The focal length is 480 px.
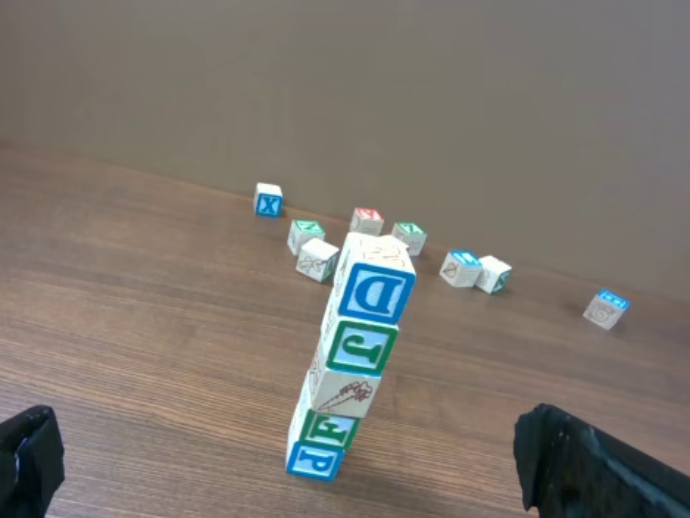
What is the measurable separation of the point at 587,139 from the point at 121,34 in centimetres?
55.3

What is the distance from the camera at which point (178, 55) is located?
0.534m

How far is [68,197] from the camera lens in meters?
0.486

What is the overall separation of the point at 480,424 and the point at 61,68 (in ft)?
1.931

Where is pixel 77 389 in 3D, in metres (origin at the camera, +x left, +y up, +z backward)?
(0.168, -0.082, -0.283)

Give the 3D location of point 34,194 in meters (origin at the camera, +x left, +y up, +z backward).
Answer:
(0.328, 0.068, -0.473)

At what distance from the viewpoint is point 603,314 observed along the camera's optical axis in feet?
1.831

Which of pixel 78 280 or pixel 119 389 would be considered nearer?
pixel 119 389

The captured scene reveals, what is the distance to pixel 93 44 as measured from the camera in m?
0.526

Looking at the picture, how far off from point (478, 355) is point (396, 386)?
0.107m

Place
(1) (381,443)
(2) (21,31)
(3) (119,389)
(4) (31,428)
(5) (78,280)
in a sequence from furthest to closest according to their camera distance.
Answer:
1. (2) (21,31)
2. (5) (78,280)
3. (1) (381,443)
4. (3) (119,389)
5. (4) (31,428)

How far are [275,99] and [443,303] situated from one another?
0.302 metres

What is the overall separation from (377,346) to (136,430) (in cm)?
15.7

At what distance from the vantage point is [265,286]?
444 millimetres

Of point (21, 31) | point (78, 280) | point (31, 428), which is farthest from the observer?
point (21, 31)

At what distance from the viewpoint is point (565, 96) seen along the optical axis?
0.562 meters

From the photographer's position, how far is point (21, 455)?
0.248 feet

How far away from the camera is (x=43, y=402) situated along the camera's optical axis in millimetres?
268

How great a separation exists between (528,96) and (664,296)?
34.9 cm

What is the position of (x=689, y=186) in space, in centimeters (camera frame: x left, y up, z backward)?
(-41.1, 8.7, -61.4)

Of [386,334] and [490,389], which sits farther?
[490,389]

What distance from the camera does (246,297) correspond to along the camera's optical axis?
419mm

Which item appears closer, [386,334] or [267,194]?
[386,334]
